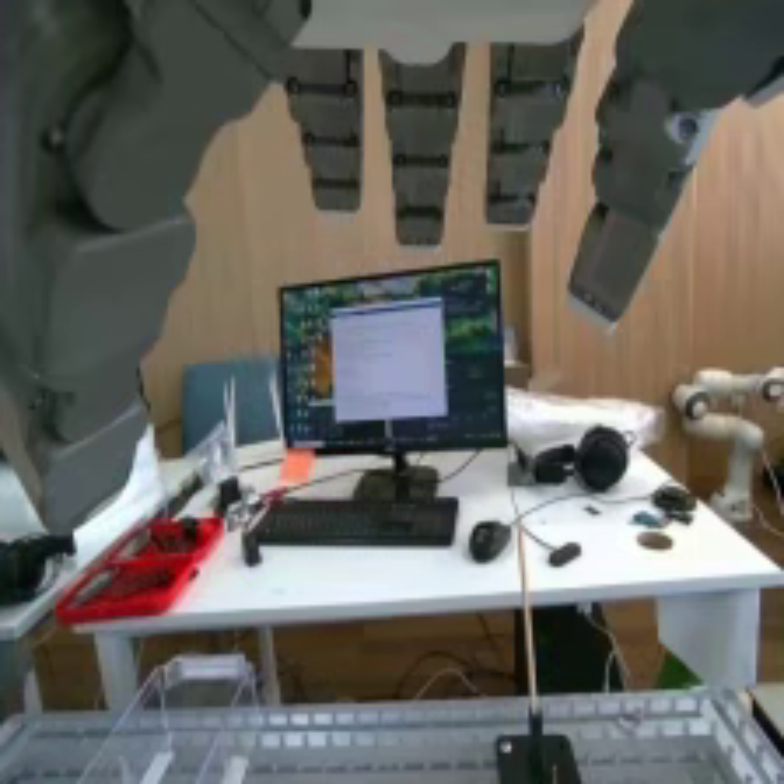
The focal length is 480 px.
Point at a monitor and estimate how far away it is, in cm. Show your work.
Pixel: (397, 362)
Edges: (285, 375), (502, 364)
Apparent size = √((502 - 285)² + (375 - 364)²) = 217 px
Actual size ≈ 52.4 cm
Distance from the camera = focal length × actual size / apparent size = 480 × 52.4 / 217 = 115.9 cm
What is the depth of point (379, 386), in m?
1.142
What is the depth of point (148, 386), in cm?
289.6
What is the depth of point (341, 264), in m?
2.767
